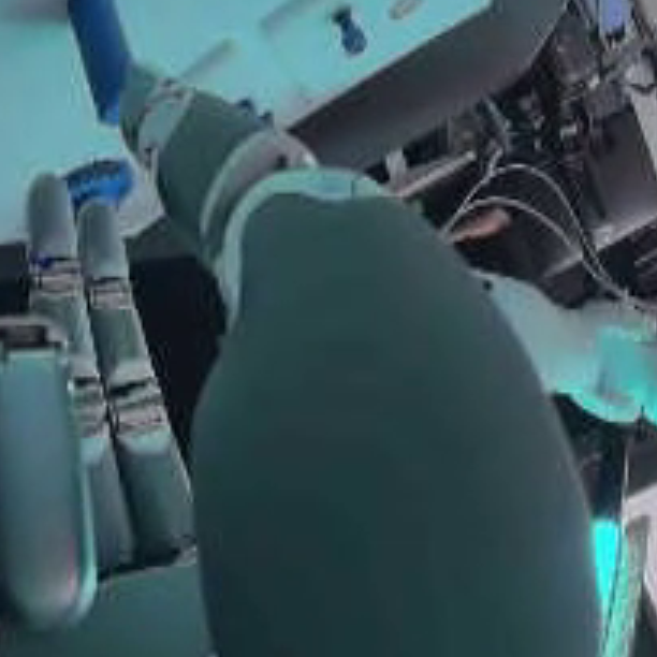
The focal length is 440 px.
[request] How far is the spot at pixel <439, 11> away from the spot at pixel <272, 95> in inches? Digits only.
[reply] 5.4
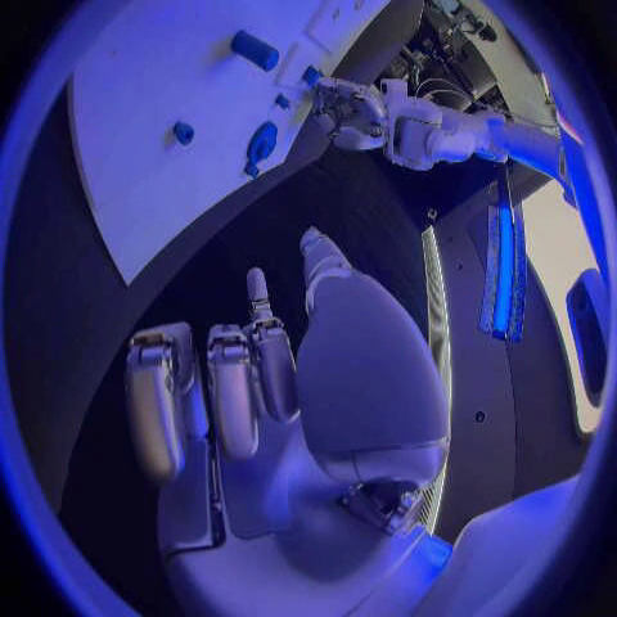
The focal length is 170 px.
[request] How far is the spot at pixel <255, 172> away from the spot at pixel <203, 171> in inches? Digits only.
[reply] 4.1
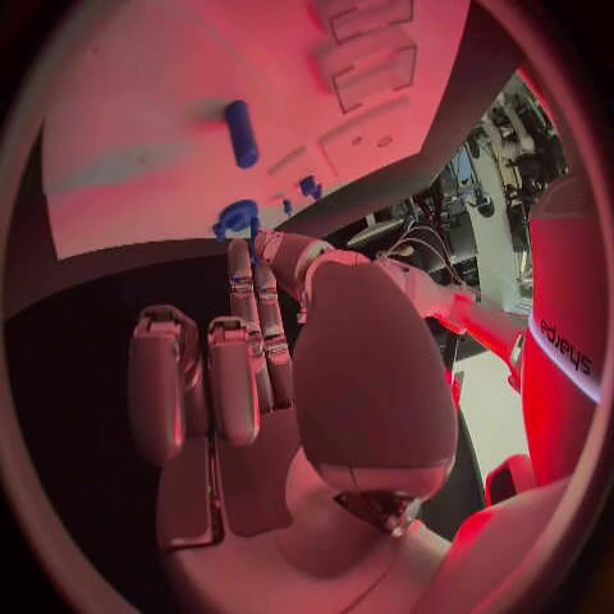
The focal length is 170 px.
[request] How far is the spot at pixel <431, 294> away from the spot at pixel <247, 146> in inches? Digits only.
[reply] 18.8
